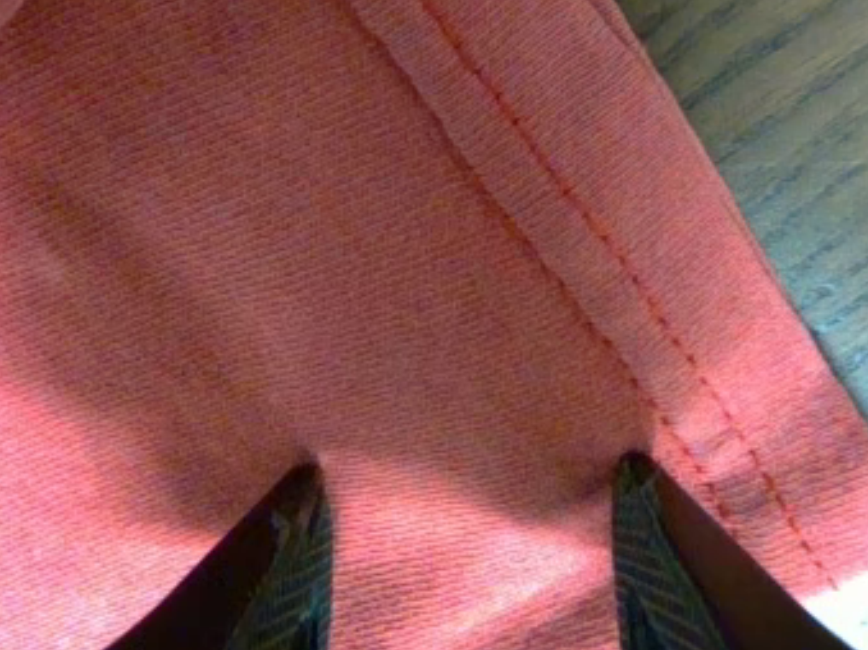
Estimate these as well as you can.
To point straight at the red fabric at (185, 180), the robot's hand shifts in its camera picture up.
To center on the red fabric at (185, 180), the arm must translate left.
